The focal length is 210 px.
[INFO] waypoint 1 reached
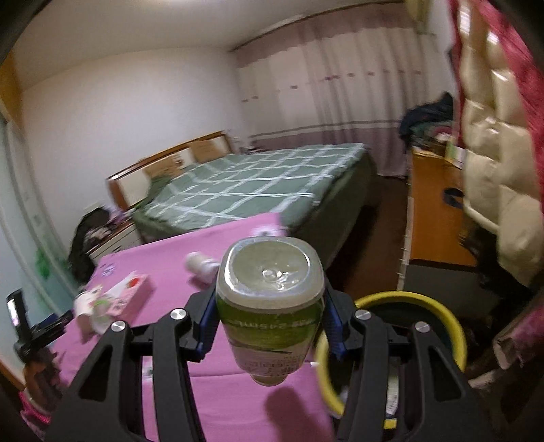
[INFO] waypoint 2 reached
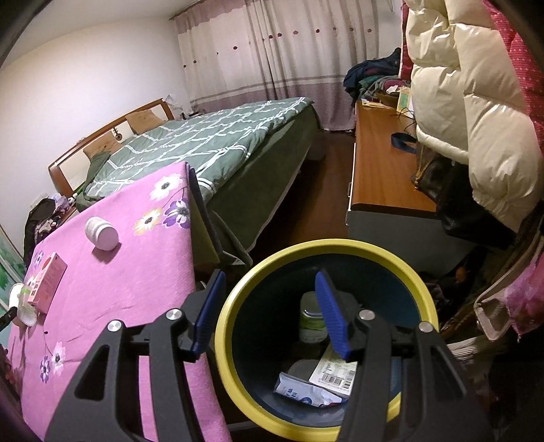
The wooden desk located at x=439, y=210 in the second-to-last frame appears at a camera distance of 65.2 cm.
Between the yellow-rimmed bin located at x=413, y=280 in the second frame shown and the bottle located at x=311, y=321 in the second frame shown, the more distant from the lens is the bottle.
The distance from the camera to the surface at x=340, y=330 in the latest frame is 7.0 cm.
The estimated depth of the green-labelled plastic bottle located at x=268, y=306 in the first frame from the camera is 8.1 cm.
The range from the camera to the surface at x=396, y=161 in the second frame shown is 62.1 cm.
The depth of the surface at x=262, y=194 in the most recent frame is 100.2 cm.
